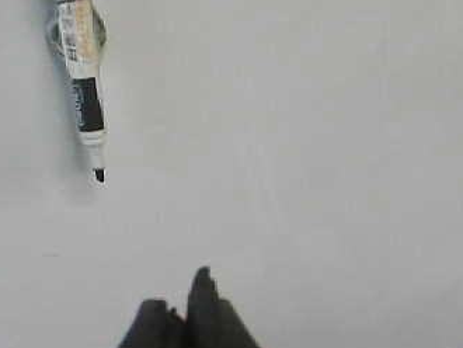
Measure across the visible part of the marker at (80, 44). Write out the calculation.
Actual size: about 1.8 cm
Endpoints: (62, 48), (97, 42)
Apparent size = sqrt((97 - 62)^2 + (48 - 42)^2) = 36 px
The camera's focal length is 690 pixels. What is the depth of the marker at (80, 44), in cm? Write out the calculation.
Depth = focal length * actual size / apparent size = 690 * 1.8 / 36 = 34.5 cm
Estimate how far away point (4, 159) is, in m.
0.386
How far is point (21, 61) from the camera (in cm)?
36.9
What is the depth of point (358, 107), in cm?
42.7
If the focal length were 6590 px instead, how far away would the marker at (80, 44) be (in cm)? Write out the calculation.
Depth = focal length * actual size / apparent size = 6590 * 1.8 / 36 = 329.5 cm
